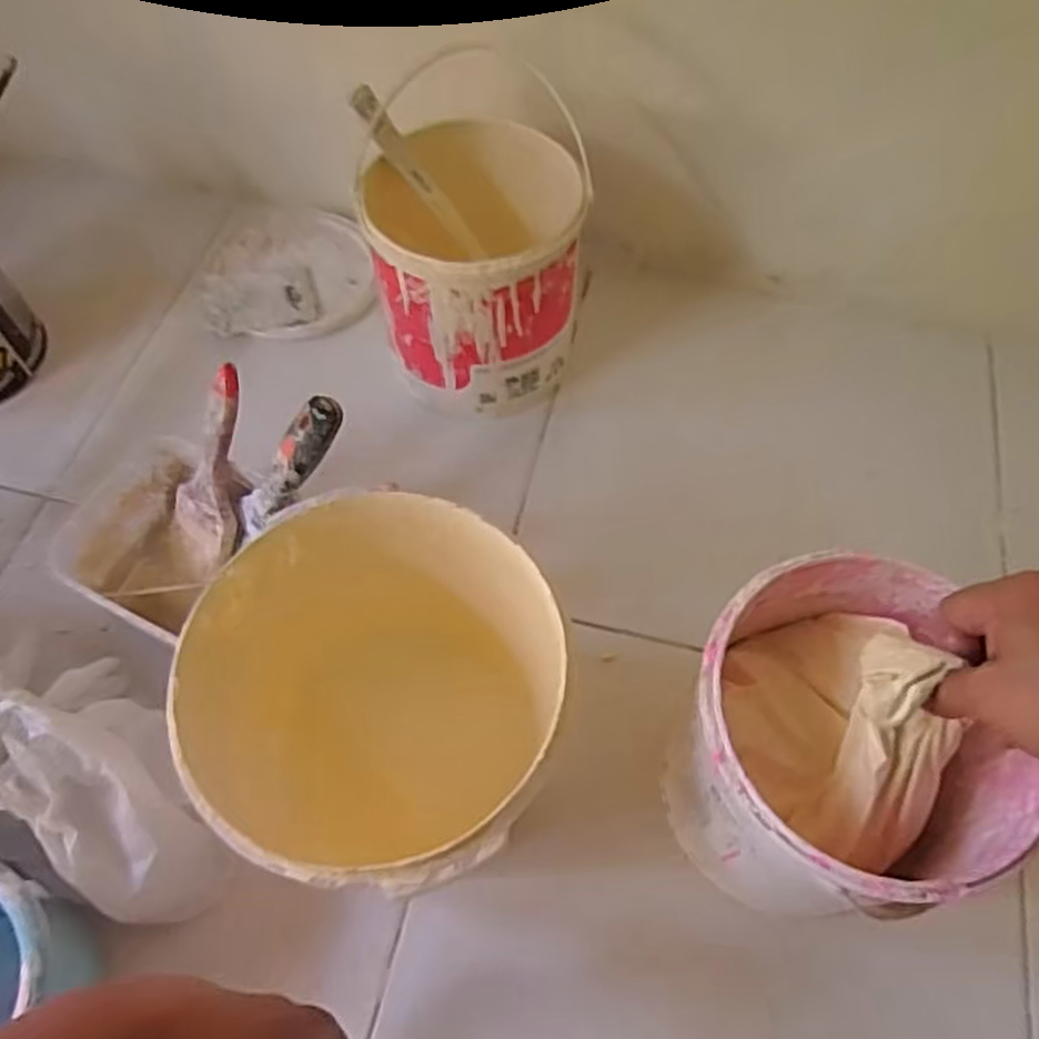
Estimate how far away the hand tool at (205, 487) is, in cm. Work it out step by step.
Opposite edges: (219, 367), (216, 572)
True span across the view: about 15.6 cm
Apparent span = sqrt((219 - 216)^2 + (572 - 367)^2) = 205 px
Focal length: about 800 px
Distance from the camera = focal length * true span / apparent span = 800 * 15.6 / 205 = 60.9 cm
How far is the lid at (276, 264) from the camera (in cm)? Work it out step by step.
Opposite edges: (200, 277), (374, 276)
True span across the view: about 17.9 cm
Apparent span = sqrt((374 - 200)^2 + (277 - 276)^2) = 174 px
Distance from the camera = focal length * true span / apparent span = 800 * 17.9 / 174 = 82.3 cm
